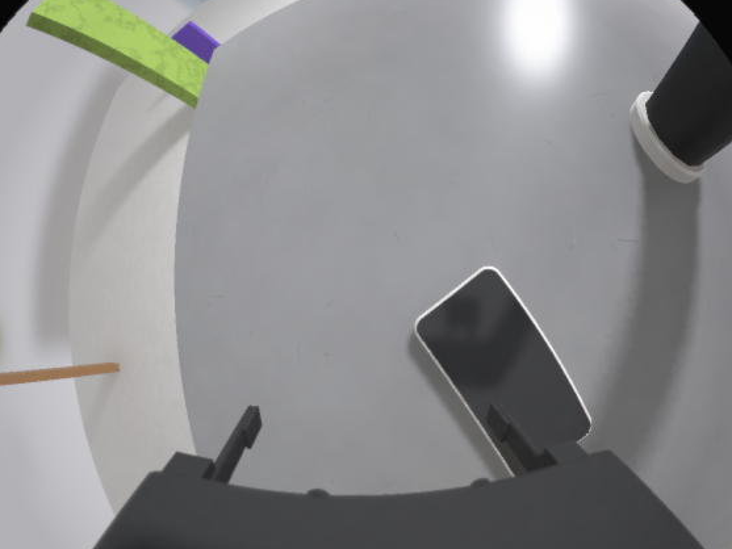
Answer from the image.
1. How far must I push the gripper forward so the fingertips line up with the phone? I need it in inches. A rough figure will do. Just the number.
2
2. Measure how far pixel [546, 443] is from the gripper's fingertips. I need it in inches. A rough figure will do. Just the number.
6
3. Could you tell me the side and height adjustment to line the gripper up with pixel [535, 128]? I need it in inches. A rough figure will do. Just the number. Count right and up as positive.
(+5, +7)
